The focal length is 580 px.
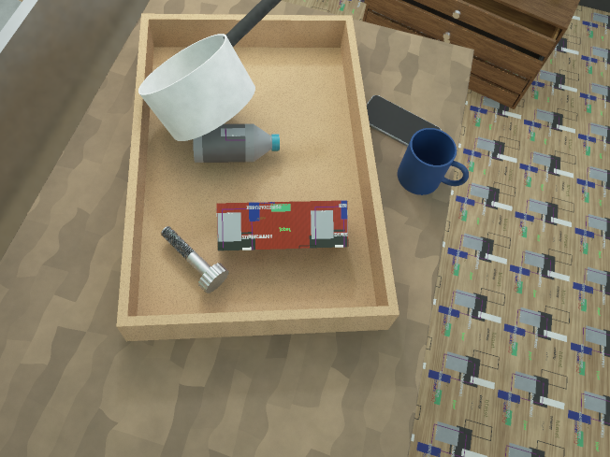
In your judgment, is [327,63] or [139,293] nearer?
[139,293]

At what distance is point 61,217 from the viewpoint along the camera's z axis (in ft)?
3.091

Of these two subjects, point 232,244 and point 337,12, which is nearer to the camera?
point 232,244

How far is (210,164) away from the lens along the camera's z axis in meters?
1.011

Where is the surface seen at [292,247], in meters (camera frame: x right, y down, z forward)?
(-0.020, 0.029, 0.887)

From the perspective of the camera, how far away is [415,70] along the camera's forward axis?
3.793 ft

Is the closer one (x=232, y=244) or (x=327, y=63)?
(x=232, y=244)

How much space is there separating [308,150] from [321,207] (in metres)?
0.188

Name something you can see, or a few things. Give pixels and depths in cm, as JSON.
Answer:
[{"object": "bolt", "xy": [197, 262], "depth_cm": 89.1}, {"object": "pot", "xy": [213, 79], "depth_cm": 87.3}, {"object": "box", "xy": [282, 225], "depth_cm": 88.4}, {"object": "bottle", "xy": [234, 144], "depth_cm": 96.3}]

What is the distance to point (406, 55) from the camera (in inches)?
46.14

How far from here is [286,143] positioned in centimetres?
104.5

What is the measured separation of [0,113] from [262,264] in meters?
0.457

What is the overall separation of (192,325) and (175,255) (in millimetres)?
153

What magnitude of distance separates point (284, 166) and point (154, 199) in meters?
0.233

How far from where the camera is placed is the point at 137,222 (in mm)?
902

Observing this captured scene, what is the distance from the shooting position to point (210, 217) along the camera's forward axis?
964 mm

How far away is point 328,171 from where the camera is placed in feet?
3.366

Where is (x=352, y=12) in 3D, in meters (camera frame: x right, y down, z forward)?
(0.202, -0.926, 2.444)
